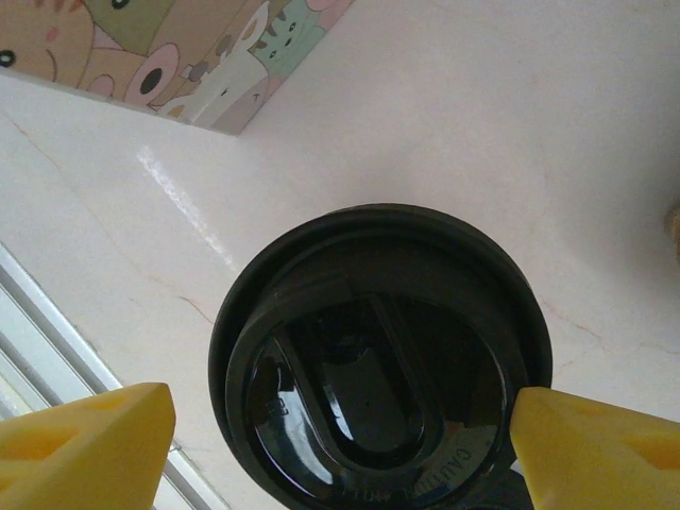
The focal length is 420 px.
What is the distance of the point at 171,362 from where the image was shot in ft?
0.779

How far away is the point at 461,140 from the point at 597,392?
0.149 m

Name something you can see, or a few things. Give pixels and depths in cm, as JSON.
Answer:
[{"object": "takeout coffee", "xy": [383, 351], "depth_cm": 8.9}]

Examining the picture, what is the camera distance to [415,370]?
90mm

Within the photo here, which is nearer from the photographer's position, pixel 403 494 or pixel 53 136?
pixel 403 494

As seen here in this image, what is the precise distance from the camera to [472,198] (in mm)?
205

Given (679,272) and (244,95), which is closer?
(244,95)

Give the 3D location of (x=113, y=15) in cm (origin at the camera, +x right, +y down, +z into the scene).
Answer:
(-4.4, -4.7, 8.2)

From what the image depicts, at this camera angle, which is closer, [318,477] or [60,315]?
[318,477]

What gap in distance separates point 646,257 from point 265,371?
0.656ft

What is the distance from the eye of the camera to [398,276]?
8.6cm

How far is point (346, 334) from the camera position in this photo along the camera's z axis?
0.090m

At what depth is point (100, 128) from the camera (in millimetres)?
216

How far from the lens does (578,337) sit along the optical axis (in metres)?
0.212

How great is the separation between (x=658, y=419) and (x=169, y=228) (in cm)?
21.3

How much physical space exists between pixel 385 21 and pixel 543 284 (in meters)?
0.149

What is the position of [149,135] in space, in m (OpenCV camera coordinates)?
(-0.097, -0.062, 0.214)

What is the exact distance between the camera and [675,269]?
201 mm
